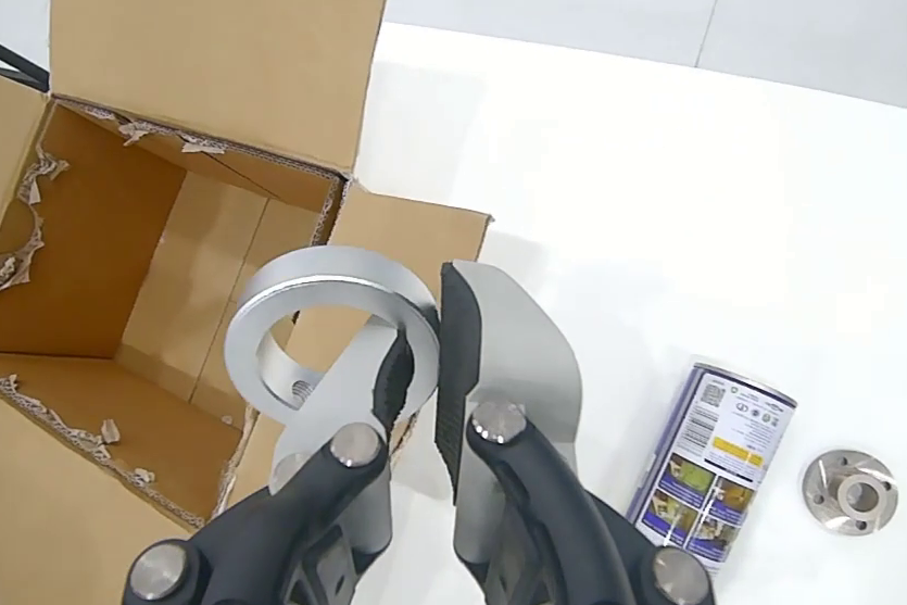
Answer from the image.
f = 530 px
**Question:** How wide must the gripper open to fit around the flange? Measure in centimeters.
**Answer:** ~5.9 centimetres

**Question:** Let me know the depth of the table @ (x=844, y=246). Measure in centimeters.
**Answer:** ~37.1 centimetres

